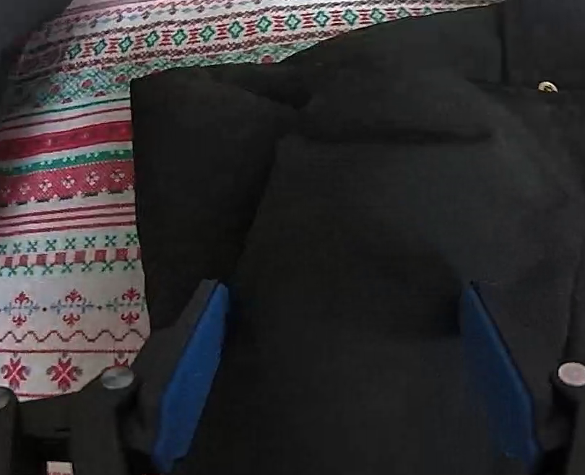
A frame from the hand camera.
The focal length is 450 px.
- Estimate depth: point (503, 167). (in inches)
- ~5.4 in.
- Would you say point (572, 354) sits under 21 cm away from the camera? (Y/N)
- Y.
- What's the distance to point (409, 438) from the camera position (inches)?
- ~4.0 in.
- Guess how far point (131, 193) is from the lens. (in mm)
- ~196 mm.
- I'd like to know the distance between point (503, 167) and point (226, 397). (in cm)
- ~11.4 cm.
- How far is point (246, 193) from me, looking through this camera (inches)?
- ~6.0 in.
